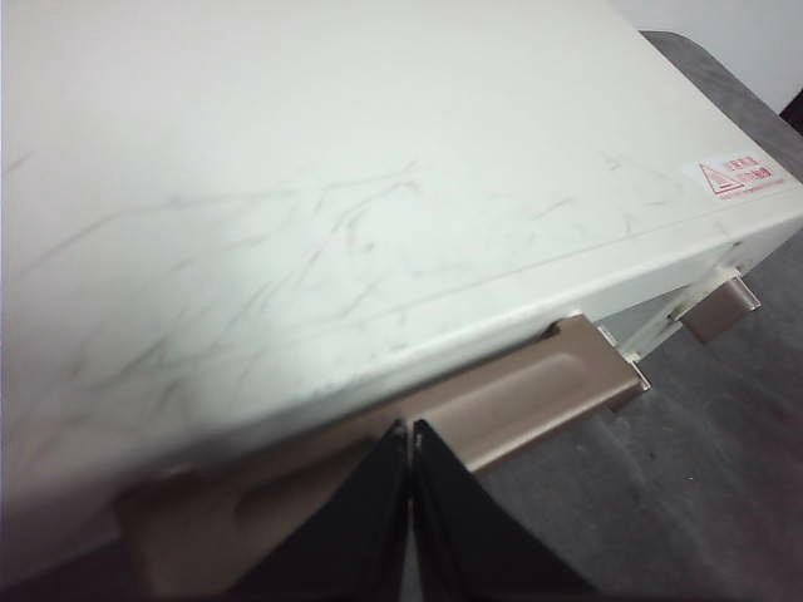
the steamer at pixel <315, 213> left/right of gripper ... Left.
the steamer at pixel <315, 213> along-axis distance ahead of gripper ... 4.2 cm.
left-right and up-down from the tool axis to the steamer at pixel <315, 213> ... Left by 2.6 cm and up by 4.0 cm.
